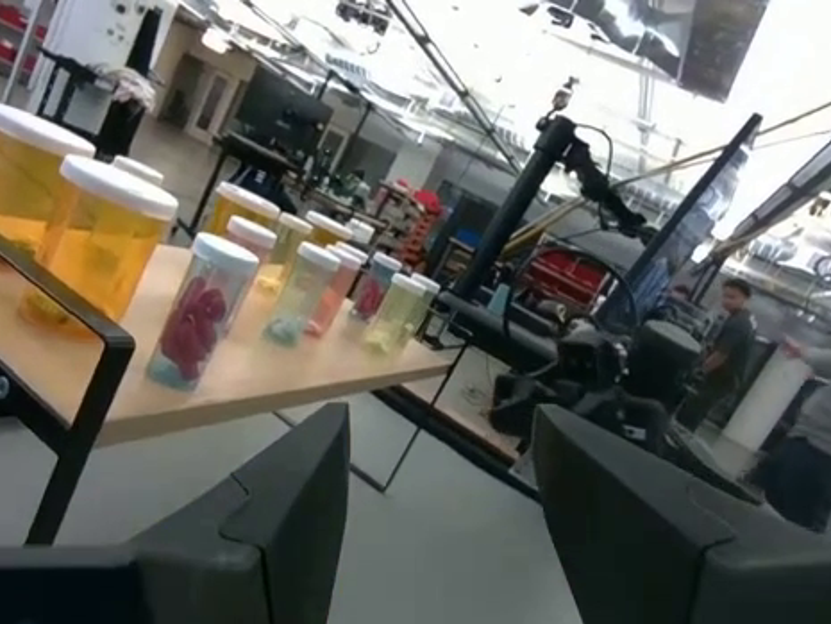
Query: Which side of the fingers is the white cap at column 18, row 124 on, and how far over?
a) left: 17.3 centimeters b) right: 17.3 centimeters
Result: a
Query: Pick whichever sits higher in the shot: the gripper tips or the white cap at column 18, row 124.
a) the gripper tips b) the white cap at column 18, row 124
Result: b
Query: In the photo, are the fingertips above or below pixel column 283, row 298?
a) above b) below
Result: b
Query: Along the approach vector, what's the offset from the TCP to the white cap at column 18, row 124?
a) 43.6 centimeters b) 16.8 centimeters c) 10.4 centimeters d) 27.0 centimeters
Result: b
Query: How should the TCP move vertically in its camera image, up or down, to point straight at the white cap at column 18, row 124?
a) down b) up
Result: b
